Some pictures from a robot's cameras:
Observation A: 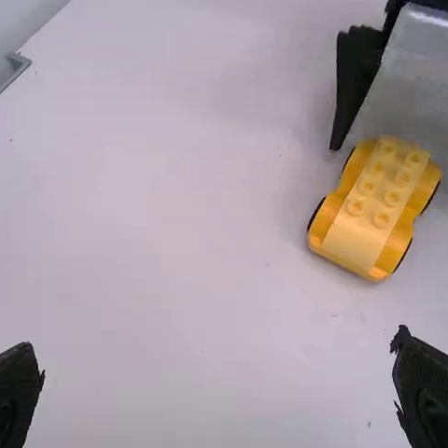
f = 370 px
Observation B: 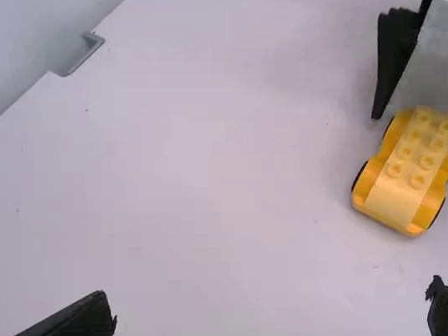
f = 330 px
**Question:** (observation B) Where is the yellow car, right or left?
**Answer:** right

